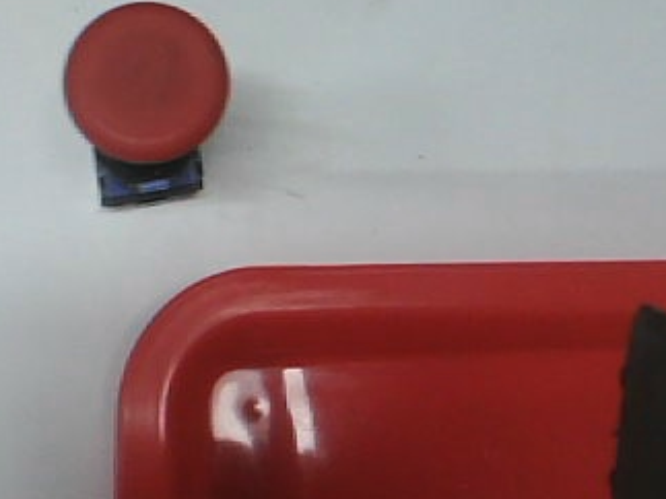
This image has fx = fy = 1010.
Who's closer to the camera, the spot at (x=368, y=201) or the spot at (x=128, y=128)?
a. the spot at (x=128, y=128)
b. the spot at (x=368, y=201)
a
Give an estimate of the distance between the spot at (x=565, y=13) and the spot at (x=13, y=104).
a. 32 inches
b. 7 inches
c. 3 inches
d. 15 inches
b
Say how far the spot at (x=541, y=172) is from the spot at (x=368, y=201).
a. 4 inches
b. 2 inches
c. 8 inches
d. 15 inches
b
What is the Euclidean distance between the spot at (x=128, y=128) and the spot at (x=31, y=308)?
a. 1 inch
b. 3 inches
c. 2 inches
b
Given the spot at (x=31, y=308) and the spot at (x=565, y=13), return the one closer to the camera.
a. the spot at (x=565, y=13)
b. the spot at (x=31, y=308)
b
